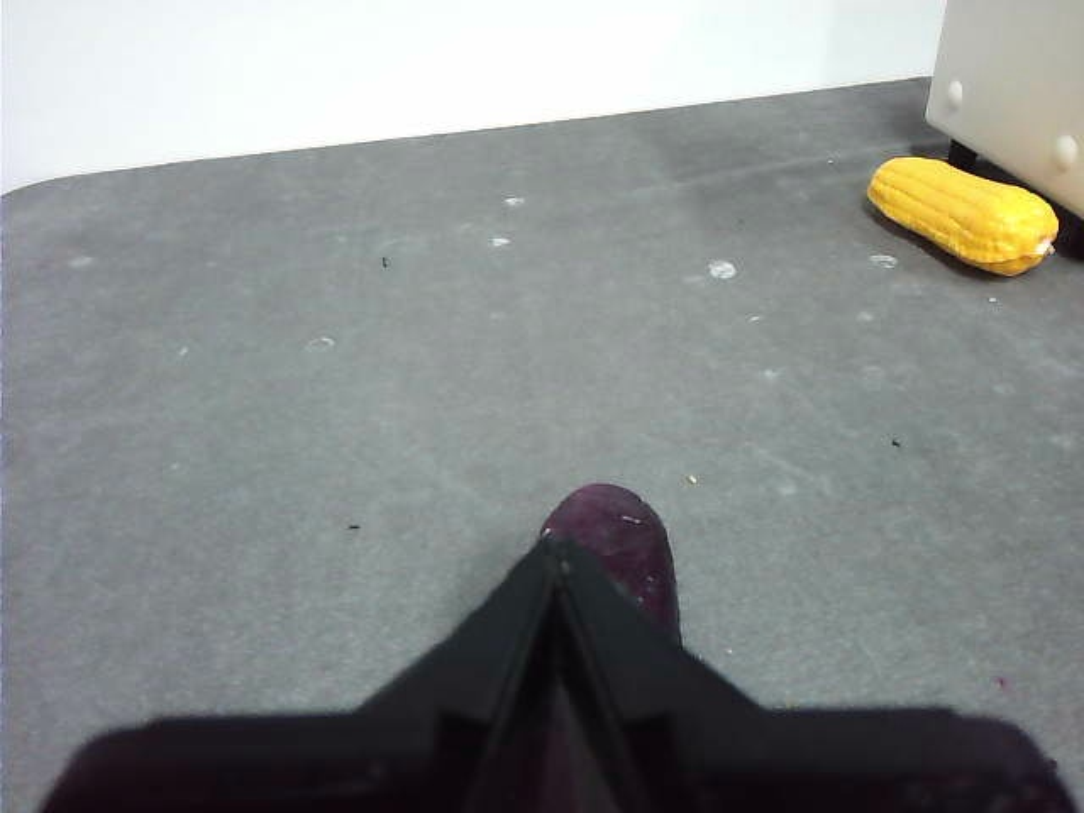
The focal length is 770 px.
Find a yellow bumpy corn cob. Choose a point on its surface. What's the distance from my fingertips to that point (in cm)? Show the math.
Where the fingertips would meet: at (561, 592), depth ≈ 12.3 cm
Yellow bumpy corn cob: at (1000, 227), depth ≈ 39.5 cm
Ahead = object depth - fingertip depth = 39.5 - 12.3 = 27.2 cm
Right of the fingertips ≈ 22.6 cm
Down from the fingertips ≈ -12.2 cm
Total distance = √(ahead² + right² + down²) = √(27.2² + 22.6² + (-12.2)²) = 37.4 cm
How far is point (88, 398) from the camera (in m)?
0.382
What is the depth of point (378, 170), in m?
0.636
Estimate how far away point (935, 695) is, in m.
0.223
